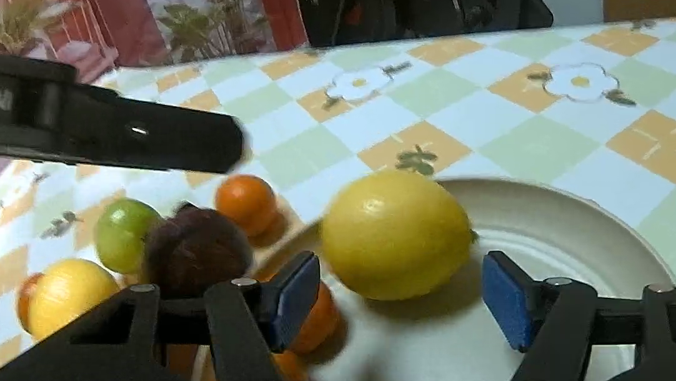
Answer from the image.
**Question:** If air were blown at the green fruit at [125, 234] from the photo's middle outward, which way would the green fruit at [125, 234] be pushed, right or left? Answer in JSON.
**Answer:** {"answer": "left"}

**Question:** Quick one: tapping the green fruit at [125, 234] to move it farther from the yellow lemon. right or left side, as seen in the image? Answer in JSON.
**Answer:** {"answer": "right"}

**Question:** With pixel columns counted from the left edge, is the centre column minus the yellow-orange fruit at [66, 293]'s column negative or positive? Answer in JSON.
**Answer:** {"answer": "positive"}

